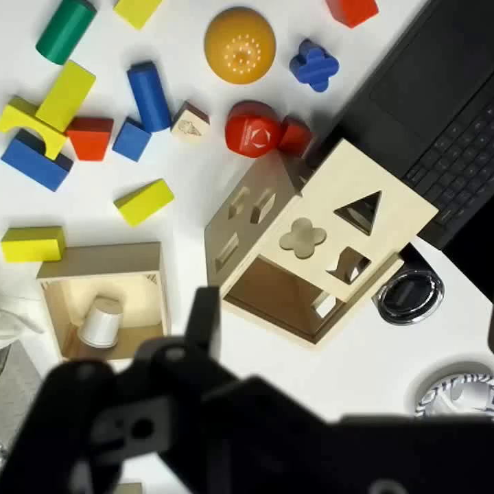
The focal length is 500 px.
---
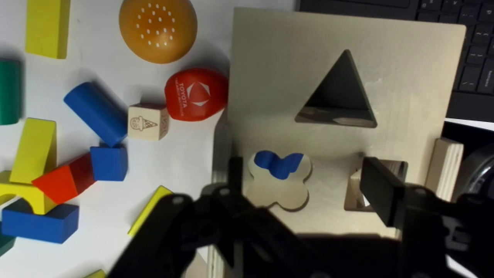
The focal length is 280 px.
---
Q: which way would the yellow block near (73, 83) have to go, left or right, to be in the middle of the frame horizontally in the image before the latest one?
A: right
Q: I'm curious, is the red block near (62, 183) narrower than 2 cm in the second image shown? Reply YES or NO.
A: NO
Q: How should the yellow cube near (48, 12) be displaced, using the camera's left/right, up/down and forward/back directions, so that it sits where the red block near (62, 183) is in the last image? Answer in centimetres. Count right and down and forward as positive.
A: [+0.4, +15.3, +1.2]
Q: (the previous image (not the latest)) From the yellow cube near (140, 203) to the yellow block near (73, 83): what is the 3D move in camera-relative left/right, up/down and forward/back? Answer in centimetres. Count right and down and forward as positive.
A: [-5.1, -11.2, -6.6]
